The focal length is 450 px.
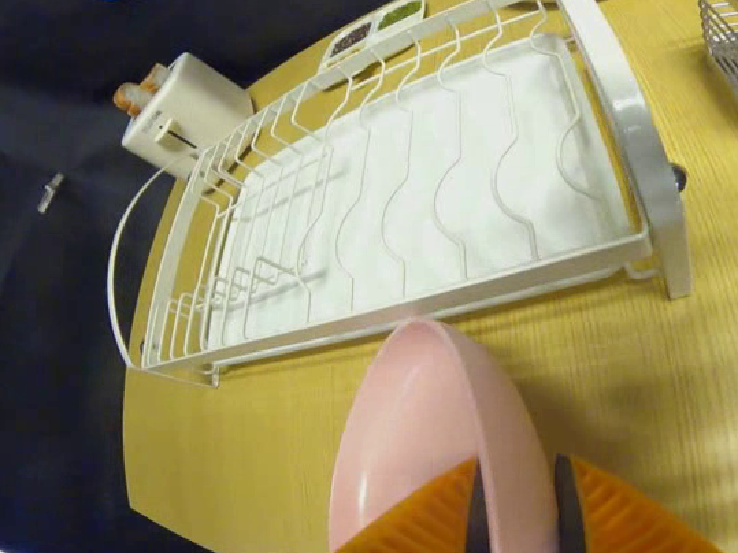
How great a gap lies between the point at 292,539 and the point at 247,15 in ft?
2.704

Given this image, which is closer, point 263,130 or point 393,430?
point 393,430

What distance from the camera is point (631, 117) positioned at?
99mm

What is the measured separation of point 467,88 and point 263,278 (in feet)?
0.799

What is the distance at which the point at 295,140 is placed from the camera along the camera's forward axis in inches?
19.28

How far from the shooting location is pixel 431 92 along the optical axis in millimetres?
351

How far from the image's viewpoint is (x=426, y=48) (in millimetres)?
421

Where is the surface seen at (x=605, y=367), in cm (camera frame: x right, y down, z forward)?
(10.7, 4.9, 18.2)

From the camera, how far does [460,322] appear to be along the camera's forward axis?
243 millimetres

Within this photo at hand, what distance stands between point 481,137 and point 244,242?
26.0cm

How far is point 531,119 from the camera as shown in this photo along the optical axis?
0.898 feet

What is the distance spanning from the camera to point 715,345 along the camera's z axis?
0.495ft

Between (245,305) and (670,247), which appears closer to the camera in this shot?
(670,247)

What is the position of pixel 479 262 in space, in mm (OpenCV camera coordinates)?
(63, -9, 250)

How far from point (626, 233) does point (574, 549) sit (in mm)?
182

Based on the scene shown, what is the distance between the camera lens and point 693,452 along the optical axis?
5.48 inches

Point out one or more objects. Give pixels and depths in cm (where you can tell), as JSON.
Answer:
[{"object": "dish rack", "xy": [412, 184], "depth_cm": 31.4}, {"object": "smooth pink plate", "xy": [440, 445]}, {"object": "small two-part tray", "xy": [377, 28], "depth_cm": 50.6}]

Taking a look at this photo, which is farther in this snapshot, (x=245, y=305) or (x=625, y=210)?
(x=245, y=305)
